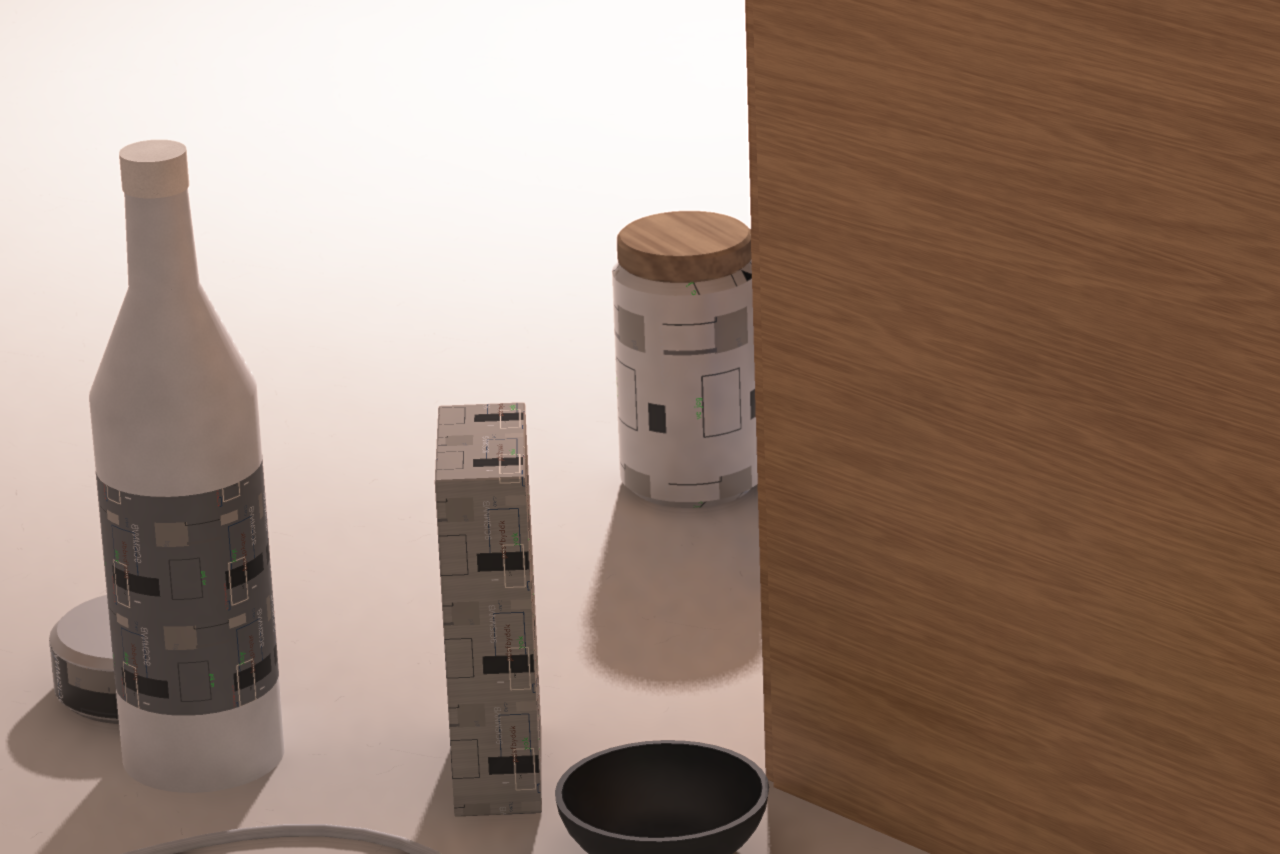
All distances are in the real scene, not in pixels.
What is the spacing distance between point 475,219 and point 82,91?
15.37 inches

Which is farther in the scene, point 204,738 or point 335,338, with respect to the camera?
point 335,338

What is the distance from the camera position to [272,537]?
226.2 centimetres

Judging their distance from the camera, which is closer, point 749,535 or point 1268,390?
point 1268,390

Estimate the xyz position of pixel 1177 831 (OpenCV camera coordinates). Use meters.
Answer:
(0.225, 0.169, 1.811)

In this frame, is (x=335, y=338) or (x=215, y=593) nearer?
(x=215, y=593)

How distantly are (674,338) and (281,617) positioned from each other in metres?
0.250

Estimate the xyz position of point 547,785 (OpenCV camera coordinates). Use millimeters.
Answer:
(-43, 165, 1998)

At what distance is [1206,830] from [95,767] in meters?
0.542

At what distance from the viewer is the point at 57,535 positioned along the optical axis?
2274 millimetres

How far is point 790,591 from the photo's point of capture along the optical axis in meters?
1.938

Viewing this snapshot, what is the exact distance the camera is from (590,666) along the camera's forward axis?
6.921 ft

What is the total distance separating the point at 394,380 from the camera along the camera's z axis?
2.453 metres

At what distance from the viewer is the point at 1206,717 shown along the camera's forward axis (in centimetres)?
177.9

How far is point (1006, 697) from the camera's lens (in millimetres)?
1860

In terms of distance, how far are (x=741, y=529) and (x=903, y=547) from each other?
1.242 ft

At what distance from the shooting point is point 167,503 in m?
1.945
